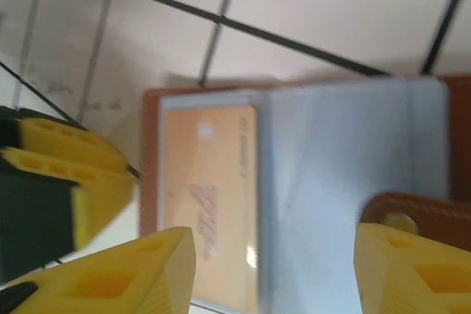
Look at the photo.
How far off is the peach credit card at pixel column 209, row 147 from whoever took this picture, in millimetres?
164 mm.
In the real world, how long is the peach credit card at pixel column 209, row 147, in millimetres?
86 mm.
